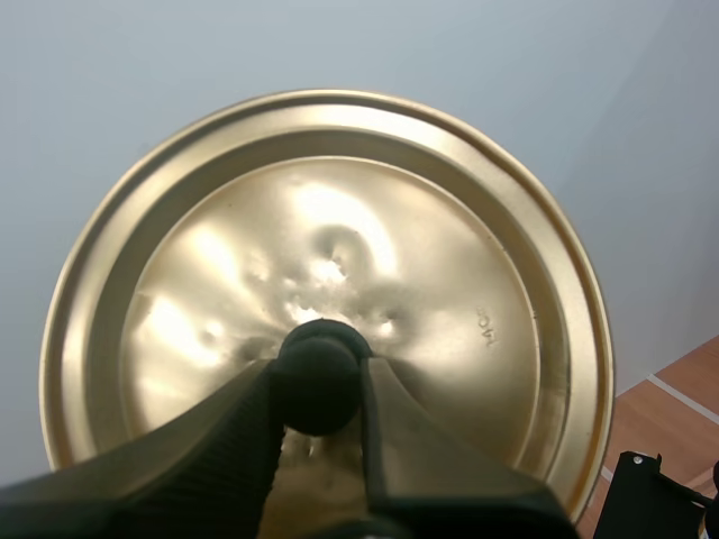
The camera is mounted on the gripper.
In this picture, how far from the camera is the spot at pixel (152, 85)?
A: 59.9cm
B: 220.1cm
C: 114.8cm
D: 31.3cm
D: 31.3cm
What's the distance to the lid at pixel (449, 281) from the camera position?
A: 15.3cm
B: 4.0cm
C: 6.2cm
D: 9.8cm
A: 15.3cm
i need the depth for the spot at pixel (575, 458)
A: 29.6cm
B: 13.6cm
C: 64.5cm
B: 13.6cm
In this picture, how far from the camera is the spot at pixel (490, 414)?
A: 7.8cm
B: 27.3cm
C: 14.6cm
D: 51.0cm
C: 14.6cm
